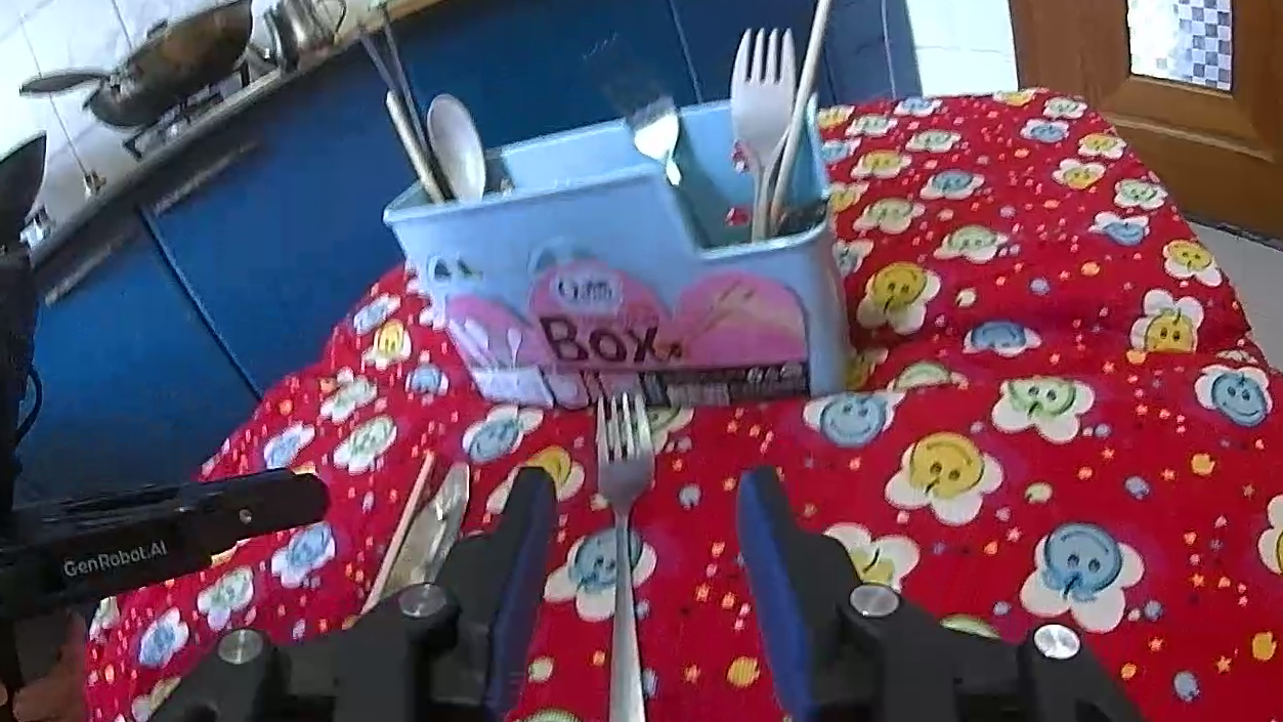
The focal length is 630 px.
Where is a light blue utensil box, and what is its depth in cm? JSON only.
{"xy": [575, 285], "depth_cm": 24.9}
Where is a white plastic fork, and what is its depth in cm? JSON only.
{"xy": [763, 73], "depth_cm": 24.2}
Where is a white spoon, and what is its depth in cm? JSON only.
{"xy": [456, 141], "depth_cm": 29.6}
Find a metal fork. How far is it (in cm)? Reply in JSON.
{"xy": [621, 419], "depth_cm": 27.2}
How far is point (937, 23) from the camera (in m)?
1.34
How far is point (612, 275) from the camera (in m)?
0.24
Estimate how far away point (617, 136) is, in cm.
27.5
